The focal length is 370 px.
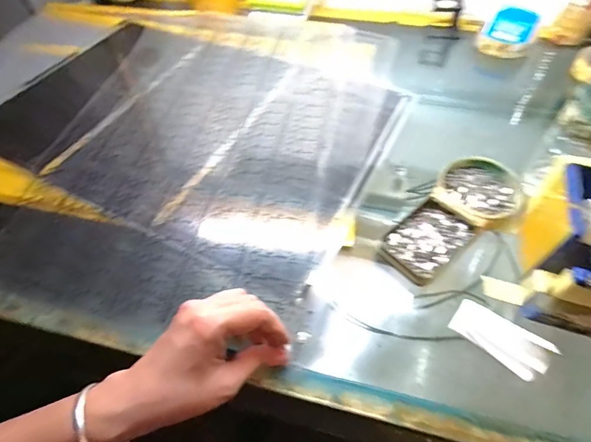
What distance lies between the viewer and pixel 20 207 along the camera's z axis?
1.361ft

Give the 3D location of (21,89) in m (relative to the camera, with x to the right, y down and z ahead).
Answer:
(-0.419, -0.202, 0.567)

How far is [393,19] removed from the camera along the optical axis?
2.107ft

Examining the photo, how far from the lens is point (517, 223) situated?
37.2cm

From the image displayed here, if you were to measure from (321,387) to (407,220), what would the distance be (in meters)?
0.18

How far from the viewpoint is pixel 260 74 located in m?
0.54

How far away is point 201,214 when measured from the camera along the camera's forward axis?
387 millimetres

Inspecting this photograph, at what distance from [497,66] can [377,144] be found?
32.4 centimetres

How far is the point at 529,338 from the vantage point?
0.29 meters

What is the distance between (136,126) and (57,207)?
14.0 centimetres

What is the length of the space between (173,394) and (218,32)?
0.55 meters

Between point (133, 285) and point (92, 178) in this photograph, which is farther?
point (92, 178)

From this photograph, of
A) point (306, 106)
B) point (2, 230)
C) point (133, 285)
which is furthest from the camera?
point (306, 106)

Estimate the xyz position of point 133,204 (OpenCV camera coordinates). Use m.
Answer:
(-0.176, -0.018, 0.404)

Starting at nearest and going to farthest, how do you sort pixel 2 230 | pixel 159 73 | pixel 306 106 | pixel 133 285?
pixel 133 285 < pixel 2 230 < pixel 306 106 < pixel 159 73

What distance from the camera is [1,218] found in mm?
405

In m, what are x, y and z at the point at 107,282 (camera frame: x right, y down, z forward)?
(-0.181, 0.059, 0.356)

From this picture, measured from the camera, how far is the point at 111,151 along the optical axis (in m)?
0.46

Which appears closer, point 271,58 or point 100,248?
point 100,248

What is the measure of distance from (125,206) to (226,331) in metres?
0.22

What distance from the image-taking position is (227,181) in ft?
1.36

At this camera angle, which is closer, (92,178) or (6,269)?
(6,269)

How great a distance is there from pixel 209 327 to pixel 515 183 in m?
0.35
